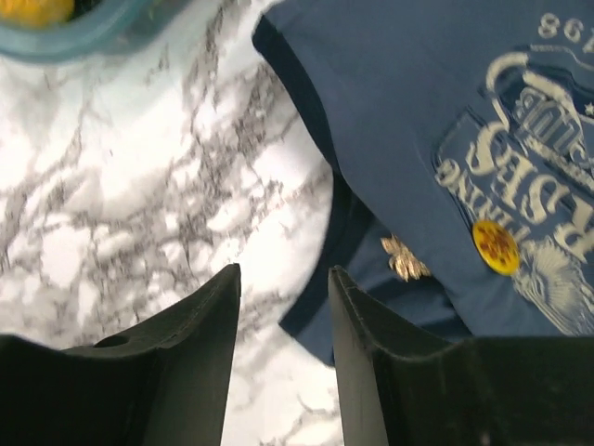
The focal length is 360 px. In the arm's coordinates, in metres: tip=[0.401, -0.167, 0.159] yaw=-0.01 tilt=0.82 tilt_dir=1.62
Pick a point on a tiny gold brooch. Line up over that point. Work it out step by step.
Tiny gold brooch: at (403, 262)
Where the gripper would land: (303, 240)
Offset right in the image ≈ 0.076 m
Offset up in the image ≈ -0.015 m
Image right, in the arm's axes = (cos(yaw), sin(yaw)) = (cos(-0.01), sin(-0.01)) = (1.000, -0.010)
Image up, in the arm's axes = (-sin(yaw), cos(yaw)) = (0.010, 1.000)
Move = offset right × image right + offset up × image up = 0.076 × (1.000, -0.010) + (-0.015) × (0.010, 1.000) = (0.076, -0.016) m
New position = tip + move = (0.401, -0.167) + (0.076, -0.016) = (0.477, -0.183) m
Length of the move = √(0.076² + (-0.016)²) = 0.078 m
Lined up to begin with (within 0.02 m)? 0.078 ≥ 0.02, so no
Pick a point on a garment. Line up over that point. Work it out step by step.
Garment: at (448, 107)
Where the gripper would land: (303, 240)
Offset right in the image ≈ 0.108 m
Offset up in the image ≈ 0.100 m
Image right, in the arm's axes = (cos(yaw), sin(yaw)) = (cos(-0.01), sin(-0.01)) = (1.000, -0.010)
Image up, in the arm's axes = (-sin(yaw), cos(yaw)) = (0.010, 1.000)
Move = offset right × image right + offset up × image up = 0.108 × (1.000, -0.010) + 0.100 × (0.010, 1.000) = (0.109, 0.099) m
New position = tip + move = (0.401, -0.167) + (0.109, 0.099) = (0.510, -0.068) m
Length of the move = √(0.109² + 0.099²) = 0.147 m
Lined up to begin with (within 0.02 m)? 0.147 ≥ 0.02, so no
